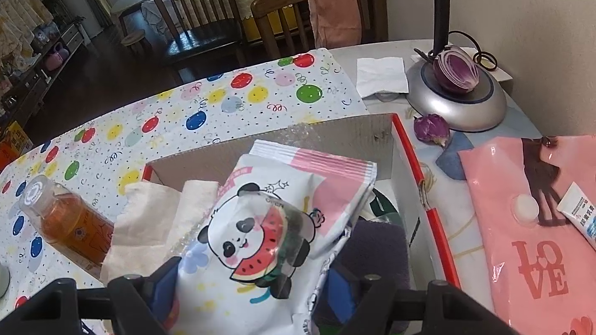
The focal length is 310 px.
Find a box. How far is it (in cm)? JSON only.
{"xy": [373, 137], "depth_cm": 30.0}
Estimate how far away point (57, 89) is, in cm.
299.9
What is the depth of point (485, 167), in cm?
29.9
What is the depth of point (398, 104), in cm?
41.9
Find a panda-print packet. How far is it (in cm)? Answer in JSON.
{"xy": [284, 213], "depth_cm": 13.1}
